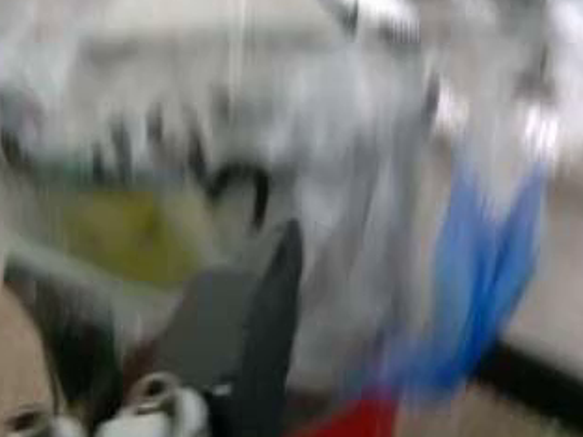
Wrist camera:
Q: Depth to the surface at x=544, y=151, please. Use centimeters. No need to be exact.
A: Roughly 41 centimeters from the viewpoint.
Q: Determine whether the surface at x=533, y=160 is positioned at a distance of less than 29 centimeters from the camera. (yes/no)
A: No
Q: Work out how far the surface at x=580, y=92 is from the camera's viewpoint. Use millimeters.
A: Looks like 388 millimeters.
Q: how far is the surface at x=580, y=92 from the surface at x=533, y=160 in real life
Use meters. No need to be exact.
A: It's about 0.05 meters.
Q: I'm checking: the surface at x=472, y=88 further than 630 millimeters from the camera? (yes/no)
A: No
